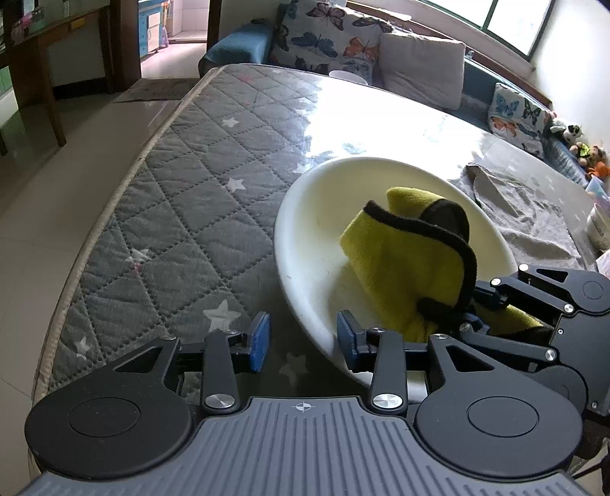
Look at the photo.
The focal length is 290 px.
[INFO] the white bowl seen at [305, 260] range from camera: 19.4cm
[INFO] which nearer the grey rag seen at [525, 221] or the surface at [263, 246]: The surface at [263, 246]
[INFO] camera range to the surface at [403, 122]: 43.2cm
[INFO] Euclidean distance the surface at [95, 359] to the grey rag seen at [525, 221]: 54.3cm
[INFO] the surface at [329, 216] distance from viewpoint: 23.6cm
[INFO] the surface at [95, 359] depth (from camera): 14.7cm
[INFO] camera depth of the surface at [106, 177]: 109.4cm
